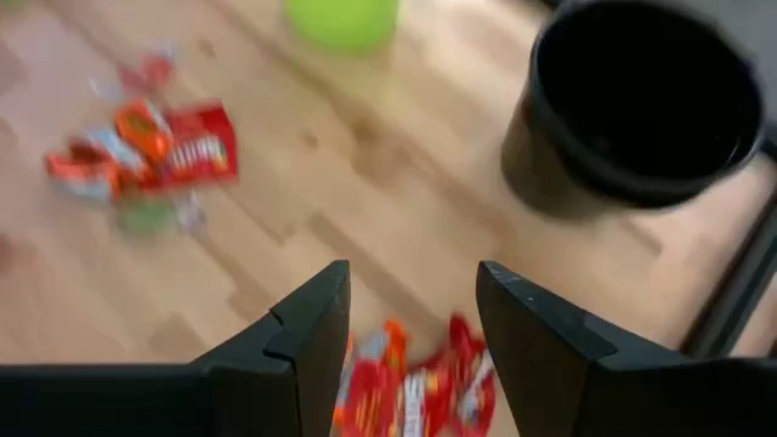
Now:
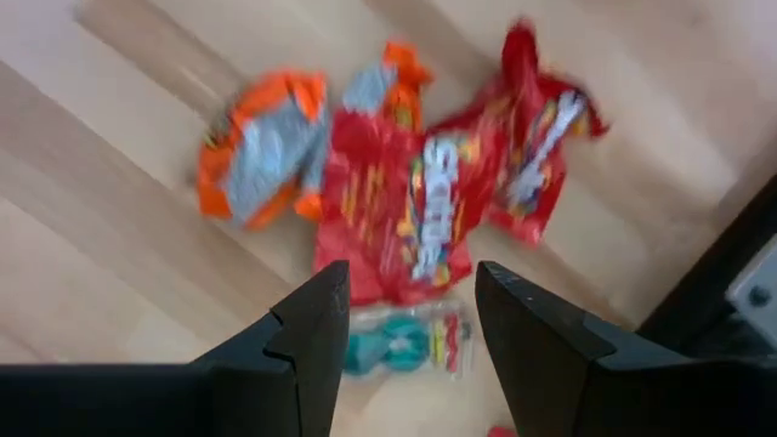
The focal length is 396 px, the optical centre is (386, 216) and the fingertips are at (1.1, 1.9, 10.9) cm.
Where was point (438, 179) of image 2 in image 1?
[413, 399]
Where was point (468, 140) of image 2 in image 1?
[431, 375]
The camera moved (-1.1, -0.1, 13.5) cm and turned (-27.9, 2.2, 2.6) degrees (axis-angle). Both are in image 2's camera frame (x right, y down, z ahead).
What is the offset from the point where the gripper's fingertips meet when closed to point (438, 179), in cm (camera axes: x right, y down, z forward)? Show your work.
In image 1: (413, 399)
Lens distortion: small
Without the rotation = (413, 399) rotated by (27.9, -2.2, -2.6) degrees = (399, 194)
Parallax in x = 399 - 438 = -39 px
Pixels from centre = 399 - 386 = 13 px
Depth = (focal length * move right - pixels from centre * move ahead) / parallax = (396 * (-1.1) - 13 * 13.5) / (-39) = (-435.6 - 175.5) / (-39) = -611.1 / (-39) = 15.7 cm
Right of the camera = (x - centre x) * depth / focal length = (438 - 386) * 15.7 / 396 = 2.1 cm
Down from the camera = (y - centre y) * depth / focal length = (179 - 216) * 15.7 / 396 = -1.5 cm
From the fingertips = (right, down, depth) - fingertips = (2.1, -1.5, 15.7) - (1.1, 1.9, 10.9) = (1.0, -3.4, 4.8) cm
Between the fingers? no
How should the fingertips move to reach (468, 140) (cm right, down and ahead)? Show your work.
In image 1: (431, 375)
Lens distortion: small
Without the rotation = (431, 375) rotated by (27.9, -2.2, -2.6) degrees = (415, 172)
Parallax in x = 415 - 468 = -53 px
Pixels from centre = 415 - 386 = 29 px
Depth = (focal length * move right - pixels from centre * move ahead) / parallax = (396 * (-1.1) - 29 * 13.5) / (-53) = (-435.6 - 391.5) / (-53) = -827.1 / (-53) = 15.6 cm
Right of the camera = (x - centre x) * depth / focal length = (468 - 386) * 15.6 / 396 = 3.2 cm
Down from the camera = (y - centre y) * depth / focal length = (140 - 216) * 15.6 / 396 = -3.0 cm
From the fingertips = (right, down, depth) - fingertips = (3.2, -3.0, 15.6) - (1.1, 1.9, 10.9) = (2.1, -4.9, 4.7) cm
Between the fingers? no
